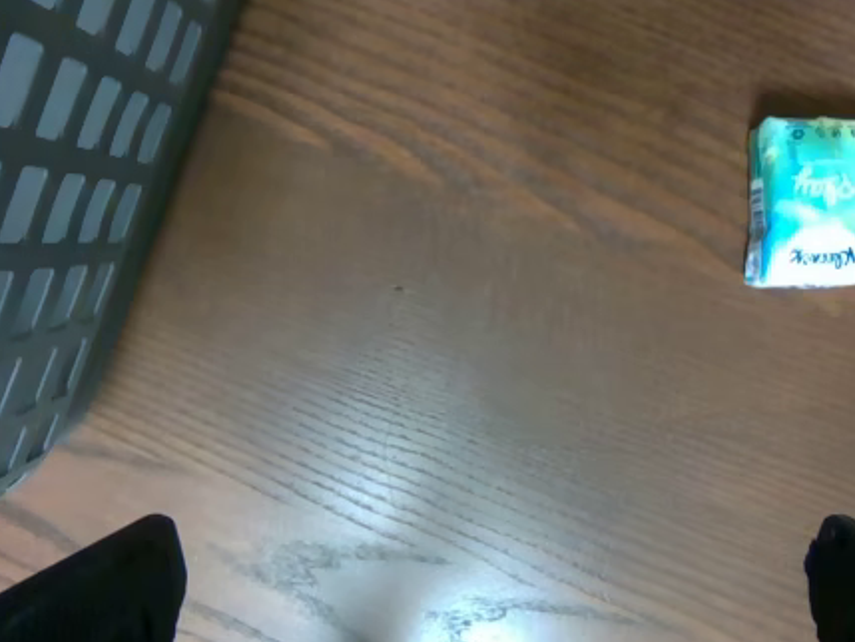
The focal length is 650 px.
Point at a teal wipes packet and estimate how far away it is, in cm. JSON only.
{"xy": [814, 156], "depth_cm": 28.2}
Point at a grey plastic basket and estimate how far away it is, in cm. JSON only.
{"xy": [30, 72], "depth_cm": 18.4}
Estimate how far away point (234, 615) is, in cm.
34.5
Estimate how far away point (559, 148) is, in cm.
31.7
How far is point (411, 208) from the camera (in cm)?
32.2
